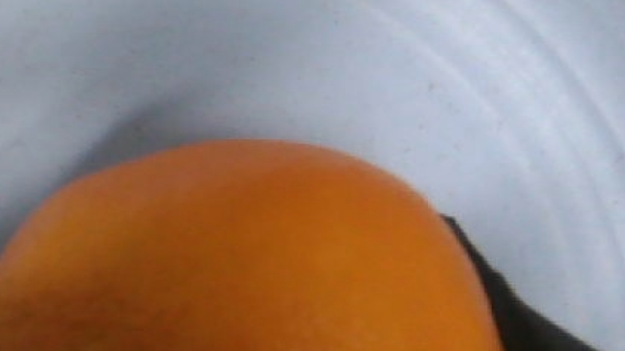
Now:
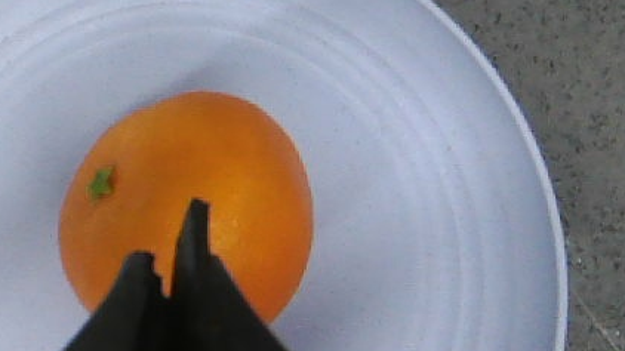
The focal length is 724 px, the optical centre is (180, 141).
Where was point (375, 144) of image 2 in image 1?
[487, 148]
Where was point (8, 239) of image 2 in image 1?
out of view
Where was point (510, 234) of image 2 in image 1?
out of view
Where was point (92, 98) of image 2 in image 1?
out of view
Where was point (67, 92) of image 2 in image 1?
out of view
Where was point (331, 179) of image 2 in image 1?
hidden
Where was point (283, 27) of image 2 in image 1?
out of view
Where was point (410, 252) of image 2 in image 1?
hidden
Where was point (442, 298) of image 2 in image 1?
out of view
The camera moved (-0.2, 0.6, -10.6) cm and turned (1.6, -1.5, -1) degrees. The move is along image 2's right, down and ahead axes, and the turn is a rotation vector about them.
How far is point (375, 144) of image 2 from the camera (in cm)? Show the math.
Same point in image 1: (487, 148)
Lens distortion: small
Without the rotation = (487, 148) rotated by (-1.6, 1.5, 1) degrees = (510, 174)
Shift in x = 510 - 375 = 135 px
Pixels from centre = 510 - 180 = 330 px
Depth = (focal length × move right - pixels from centre × move ahead) / shift = (724 × (-0.2) - 330 × (-10.6)) / 135 = (-144.8 - (-3498)) / 135 = 3353.2 / 135 = 24.8 cm
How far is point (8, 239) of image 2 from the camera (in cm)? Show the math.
Same point in image 1: out of view, so can't triangulate
Depth by eye ≈ 24.3 cm
